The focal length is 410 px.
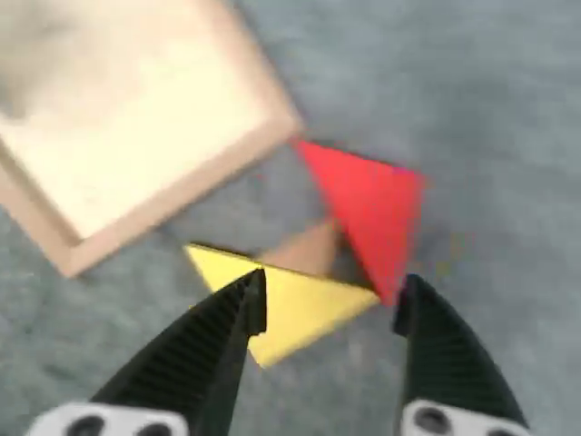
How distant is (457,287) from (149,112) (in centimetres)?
17.7

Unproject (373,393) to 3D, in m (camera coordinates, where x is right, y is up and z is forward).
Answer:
(0.040, -0.094, 0.219)

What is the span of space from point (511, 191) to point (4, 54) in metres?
0.246

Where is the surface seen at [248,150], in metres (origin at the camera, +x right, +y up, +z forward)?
(-0.022, 0.030, 0.180)

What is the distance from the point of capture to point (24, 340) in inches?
7.05

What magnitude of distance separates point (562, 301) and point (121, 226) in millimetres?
241

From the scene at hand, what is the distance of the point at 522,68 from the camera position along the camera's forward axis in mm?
215

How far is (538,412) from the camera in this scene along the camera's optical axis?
24.6cm

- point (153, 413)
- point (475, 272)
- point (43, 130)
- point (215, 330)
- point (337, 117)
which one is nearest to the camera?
point (153, 413)

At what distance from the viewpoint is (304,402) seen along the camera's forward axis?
8.33 inches

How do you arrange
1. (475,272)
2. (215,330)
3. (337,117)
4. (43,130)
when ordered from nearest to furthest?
1. (215,330)
2. (43,130)
3. (337,117)
4. (475,272)

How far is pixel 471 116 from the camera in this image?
0.693 feet

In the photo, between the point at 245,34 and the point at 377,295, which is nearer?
the point at 245,34

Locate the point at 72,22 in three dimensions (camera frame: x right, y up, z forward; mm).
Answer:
(-92, 80, 166)

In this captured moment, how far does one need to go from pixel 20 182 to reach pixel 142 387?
0.127m

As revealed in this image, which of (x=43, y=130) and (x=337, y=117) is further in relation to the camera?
(x=337, y=117)

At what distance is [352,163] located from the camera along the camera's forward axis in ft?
0.619

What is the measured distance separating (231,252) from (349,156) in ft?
0.233

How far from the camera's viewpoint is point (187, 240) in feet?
0.618

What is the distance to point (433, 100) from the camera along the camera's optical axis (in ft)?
0.675

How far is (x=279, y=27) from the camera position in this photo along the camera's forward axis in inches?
7.27

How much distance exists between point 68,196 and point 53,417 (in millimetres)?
124

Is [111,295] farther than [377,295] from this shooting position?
No
